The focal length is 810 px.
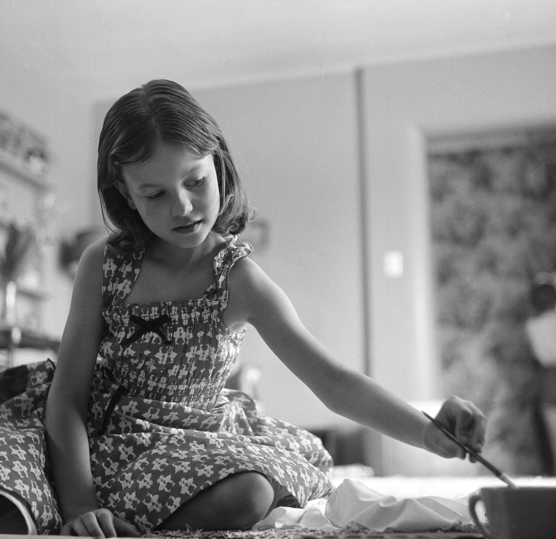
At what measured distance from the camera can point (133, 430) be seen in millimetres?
927

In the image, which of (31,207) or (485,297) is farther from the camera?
(485,297)

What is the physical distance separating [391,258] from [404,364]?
44 centimetres

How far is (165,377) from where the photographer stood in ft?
3.14

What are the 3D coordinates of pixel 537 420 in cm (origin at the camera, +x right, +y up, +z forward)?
(110, -65, 348)

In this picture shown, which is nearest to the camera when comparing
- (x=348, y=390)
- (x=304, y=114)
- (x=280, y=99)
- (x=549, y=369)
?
(x=348, y=390)

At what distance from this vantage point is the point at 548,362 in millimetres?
3398

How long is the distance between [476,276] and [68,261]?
1938mm

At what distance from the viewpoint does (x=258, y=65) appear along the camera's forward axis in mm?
1133

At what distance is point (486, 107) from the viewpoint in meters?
2.94

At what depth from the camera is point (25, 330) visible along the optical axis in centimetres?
200

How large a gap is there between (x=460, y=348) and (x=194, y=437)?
2.90 meters

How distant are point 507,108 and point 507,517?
2454 mm

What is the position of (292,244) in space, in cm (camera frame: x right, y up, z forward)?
(3, 5, 153)

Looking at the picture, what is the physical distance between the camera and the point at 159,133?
86 centimetres

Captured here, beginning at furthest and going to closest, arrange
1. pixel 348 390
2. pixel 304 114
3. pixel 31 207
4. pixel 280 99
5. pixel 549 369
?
pixel 549 369, pixel 31 207, pixel 304 114, pixel 280 99, pixel 348 390

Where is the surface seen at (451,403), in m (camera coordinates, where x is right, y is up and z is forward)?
(0.13, -0.10, 0.63)

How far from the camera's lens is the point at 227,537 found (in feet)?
2.33

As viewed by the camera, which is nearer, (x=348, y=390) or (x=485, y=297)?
(x=348, y=390)

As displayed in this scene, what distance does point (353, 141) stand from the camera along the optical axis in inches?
102

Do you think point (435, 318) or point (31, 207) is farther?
point (435, 318)

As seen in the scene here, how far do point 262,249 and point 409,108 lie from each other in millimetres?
1852

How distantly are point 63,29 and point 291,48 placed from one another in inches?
11.4
